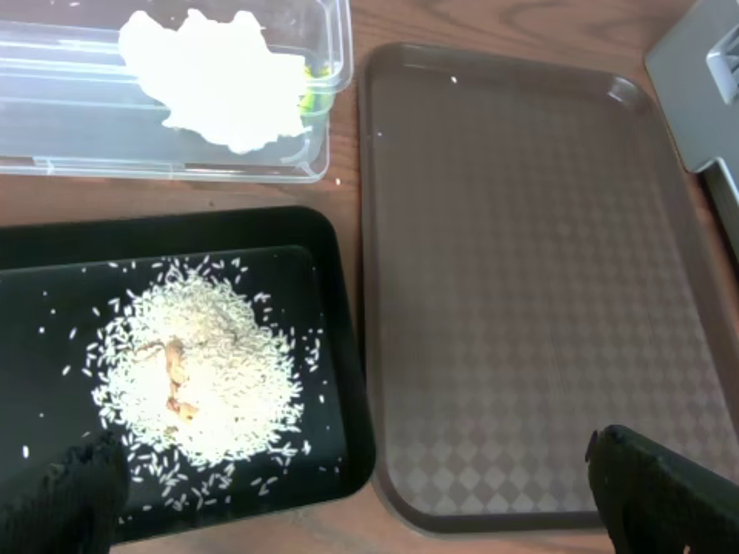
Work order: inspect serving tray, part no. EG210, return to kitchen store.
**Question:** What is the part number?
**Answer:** EG210

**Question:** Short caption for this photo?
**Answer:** Rice grains on a tabletop tray

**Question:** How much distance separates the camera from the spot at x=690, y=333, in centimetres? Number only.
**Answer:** 40.8

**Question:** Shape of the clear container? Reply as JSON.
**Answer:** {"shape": "rectangular"}

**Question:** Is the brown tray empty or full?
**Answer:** The brown tray is practically empty.

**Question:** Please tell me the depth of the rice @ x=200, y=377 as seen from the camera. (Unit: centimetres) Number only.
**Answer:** 30.8

